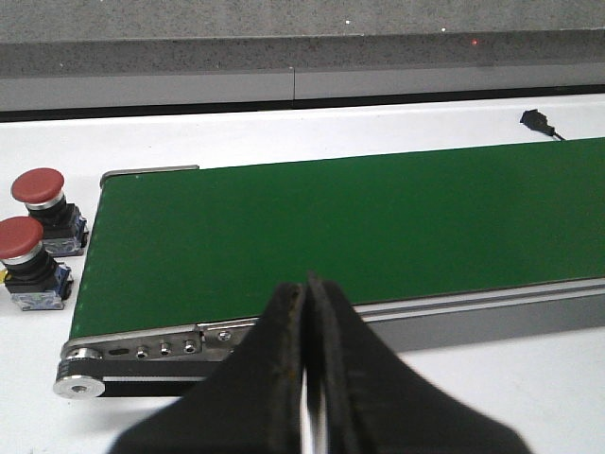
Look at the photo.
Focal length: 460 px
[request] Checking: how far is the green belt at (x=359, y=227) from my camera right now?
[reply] Approx. 13.7 inches
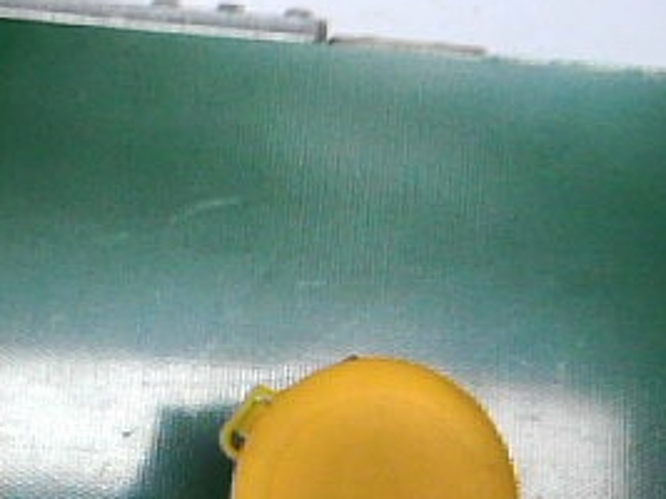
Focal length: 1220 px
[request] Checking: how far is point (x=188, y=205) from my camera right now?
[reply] Approx. 9.5 inches
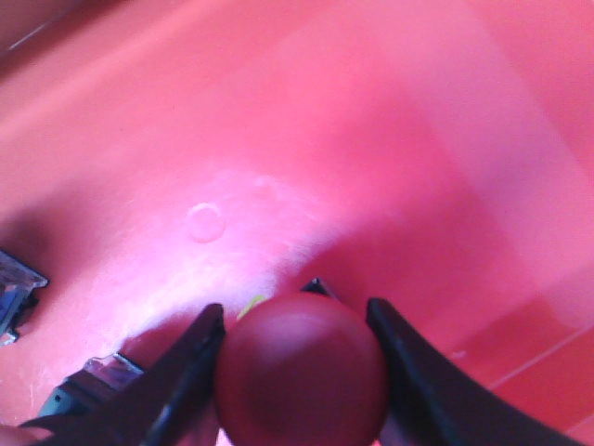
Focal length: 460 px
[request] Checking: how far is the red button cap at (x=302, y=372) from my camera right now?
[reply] Approx. 3.7 inches
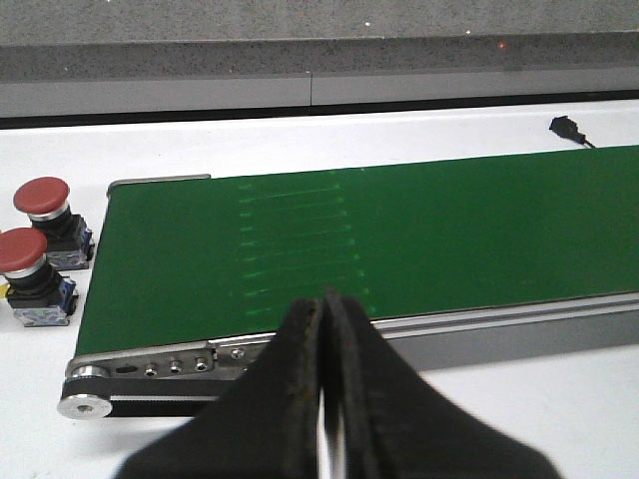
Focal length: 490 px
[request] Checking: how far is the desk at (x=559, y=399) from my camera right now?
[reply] Approx. 13.4 inches
